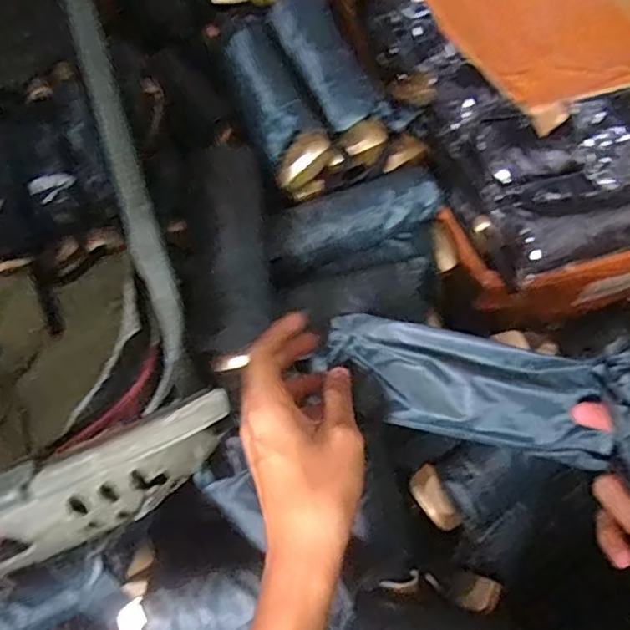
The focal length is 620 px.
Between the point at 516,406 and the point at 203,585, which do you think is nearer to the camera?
the point at 516,406

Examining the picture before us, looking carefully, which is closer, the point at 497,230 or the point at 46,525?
the point at 46,525

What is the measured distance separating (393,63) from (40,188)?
363mm

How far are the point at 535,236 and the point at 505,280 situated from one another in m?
0.047

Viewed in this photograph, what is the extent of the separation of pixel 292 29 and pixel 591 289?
13.61 inches

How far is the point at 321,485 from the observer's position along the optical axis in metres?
0.318

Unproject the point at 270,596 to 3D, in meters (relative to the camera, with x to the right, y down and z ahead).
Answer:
(-0.022, 0.139, 0.306)

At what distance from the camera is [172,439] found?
30.4 centimetres

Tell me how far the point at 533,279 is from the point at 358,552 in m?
0.258

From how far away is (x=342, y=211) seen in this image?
1.546ft

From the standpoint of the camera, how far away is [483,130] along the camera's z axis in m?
0.525

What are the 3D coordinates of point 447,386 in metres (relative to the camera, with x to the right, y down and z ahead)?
(0.078, 0.042, 0.363)

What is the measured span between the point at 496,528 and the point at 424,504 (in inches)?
2.46

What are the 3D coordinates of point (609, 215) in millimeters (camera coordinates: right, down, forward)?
(229, -78, 480)

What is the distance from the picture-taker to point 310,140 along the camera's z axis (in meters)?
0.461

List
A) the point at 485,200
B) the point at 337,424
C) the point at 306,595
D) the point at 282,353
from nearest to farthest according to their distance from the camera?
the point at 306,595 → the point at 337,424 → the point at 282,353 → the point at 485,200

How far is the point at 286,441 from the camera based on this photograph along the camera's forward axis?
33.1 cm

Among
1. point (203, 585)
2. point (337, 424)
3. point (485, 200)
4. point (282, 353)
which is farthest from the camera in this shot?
point (485, 200)

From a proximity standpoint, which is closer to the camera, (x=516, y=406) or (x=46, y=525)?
(x=46, y=525)

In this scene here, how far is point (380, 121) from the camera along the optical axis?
491mm

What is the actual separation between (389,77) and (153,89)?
0.218m

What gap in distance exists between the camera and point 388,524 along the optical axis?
513mm

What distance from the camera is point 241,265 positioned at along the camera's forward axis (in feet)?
1.448
